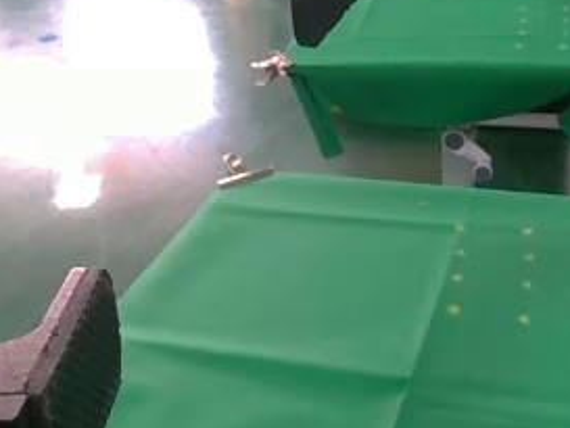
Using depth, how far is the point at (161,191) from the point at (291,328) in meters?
Looks like 1.74 metres.

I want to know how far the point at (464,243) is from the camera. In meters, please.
Close to 1.00 metres.

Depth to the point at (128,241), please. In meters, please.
2.36 metres from the camera.

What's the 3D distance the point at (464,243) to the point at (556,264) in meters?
~0.10 metres

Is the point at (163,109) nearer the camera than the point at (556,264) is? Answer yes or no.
No.

